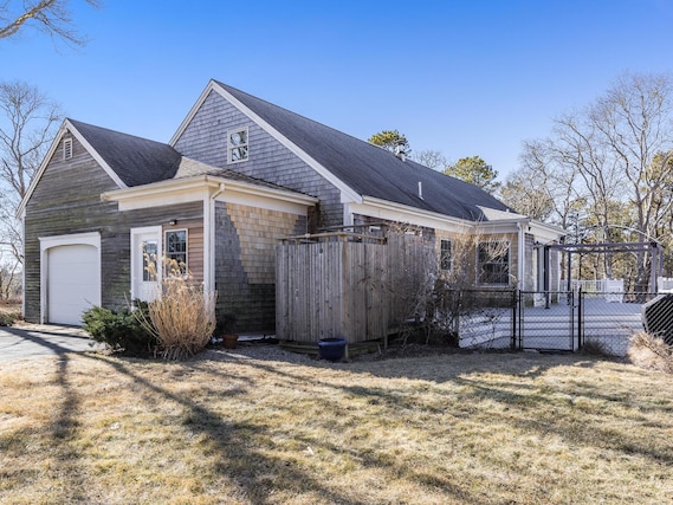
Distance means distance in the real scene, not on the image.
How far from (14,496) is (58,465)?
1.55 feet

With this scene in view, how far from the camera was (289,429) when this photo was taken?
4.40 metres

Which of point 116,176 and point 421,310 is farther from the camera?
point 116,176

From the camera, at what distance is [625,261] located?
36.8 m

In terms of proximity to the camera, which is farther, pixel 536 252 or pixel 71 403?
pixel 536 252

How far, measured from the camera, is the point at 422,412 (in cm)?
494

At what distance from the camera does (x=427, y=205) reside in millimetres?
14947

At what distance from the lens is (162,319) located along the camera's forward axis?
7948 mm

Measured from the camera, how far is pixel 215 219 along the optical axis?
9683 mm

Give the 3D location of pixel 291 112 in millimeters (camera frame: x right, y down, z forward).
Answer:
(-1466, -4543, 15839)

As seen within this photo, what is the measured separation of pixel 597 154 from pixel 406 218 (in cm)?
2268

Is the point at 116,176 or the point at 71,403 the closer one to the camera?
the point at 71,403

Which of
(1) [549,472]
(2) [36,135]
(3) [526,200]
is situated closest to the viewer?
(1) [549,472]

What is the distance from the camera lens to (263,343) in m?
10.0

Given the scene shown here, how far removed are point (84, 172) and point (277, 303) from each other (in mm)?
7198

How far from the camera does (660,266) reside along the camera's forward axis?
61.4 ft

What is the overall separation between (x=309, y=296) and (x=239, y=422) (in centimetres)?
437

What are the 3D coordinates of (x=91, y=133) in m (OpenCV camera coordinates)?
(-6.67, -3.25, 13.20)

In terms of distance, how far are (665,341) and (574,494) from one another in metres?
5.38

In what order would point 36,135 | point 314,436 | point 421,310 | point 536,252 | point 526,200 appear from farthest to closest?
point 526,200 → point 36,135 → point 536,252 → point 421,310 → point 314,436

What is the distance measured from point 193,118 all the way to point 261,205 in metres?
5.16

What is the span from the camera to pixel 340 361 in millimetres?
8048

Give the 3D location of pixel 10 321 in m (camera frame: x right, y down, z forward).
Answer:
(-9.04, 1.90, 13.41)
